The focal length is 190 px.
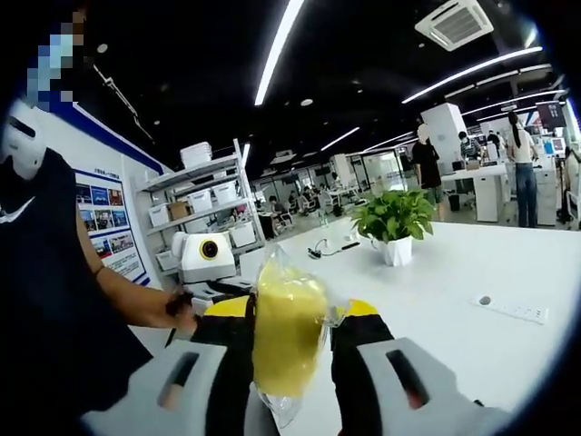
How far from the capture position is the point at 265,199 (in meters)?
5.63

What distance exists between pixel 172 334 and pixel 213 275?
229.1 cm

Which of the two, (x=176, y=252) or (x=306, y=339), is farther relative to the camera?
(x=176, y=252)

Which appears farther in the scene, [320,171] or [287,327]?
[320,171]

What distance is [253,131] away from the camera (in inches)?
149.45

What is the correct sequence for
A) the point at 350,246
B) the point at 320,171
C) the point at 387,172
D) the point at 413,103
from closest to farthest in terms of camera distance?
the point at 350,246 → the point at 413,103 → the point at 387,172 → the point at 320,171

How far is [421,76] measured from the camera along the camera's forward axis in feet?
7.25

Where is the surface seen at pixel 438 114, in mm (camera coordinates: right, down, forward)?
(3909, -2667, 3477)

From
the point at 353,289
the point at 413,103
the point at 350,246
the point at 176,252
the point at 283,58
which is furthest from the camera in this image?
the point at 413,103

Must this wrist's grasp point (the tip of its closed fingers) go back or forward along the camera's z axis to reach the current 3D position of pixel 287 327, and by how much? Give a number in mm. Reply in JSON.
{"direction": "back", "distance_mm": 39}

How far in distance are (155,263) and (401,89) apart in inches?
200.27

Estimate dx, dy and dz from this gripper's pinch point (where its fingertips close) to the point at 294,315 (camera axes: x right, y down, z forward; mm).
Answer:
(-10, -3, -39)

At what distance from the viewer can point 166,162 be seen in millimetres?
3304

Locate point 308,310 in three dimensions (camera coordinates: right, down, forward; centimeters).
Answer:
(0.8, 4.9, 8.9)

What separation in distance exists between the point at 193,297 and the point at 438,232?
1147 millimetres

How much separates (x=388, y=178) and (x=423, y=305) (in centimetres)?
549.4

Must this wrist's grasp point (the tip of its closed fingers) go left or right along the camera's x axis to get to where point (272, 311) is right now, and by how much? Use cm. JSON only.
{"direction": "left", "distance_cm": 2.1}

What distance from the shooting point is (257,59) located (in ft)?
5.57

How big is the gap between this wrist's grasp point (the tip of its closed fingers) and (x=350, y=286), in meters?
0.65

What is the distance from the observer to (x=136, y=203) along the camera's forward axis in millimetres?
1818

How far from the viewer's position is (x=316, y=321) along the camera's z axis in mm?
89

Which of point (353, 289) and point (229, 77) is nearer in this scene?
point (353, 289)

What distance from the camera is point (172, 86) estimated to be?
1.61m

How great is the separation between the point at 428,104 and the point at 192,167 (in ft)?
18.52

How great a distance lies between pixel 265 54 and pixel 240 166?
4.717 feet

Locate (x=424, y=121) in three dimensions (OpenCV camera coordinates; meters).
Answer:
(3.746, -2.638, 3.981)

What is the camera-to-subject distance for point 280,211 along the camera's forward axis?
562.8 centimetres
